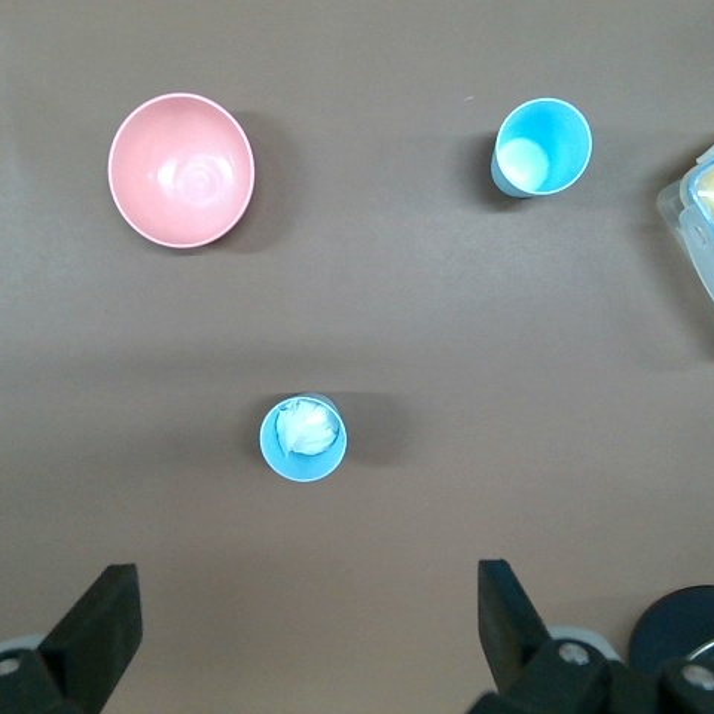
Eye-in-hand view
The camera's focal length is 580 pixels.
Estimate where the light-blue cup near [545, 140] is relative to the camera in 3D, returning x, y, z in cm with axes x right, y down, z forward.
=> (17.9, -20.0, 52.3)
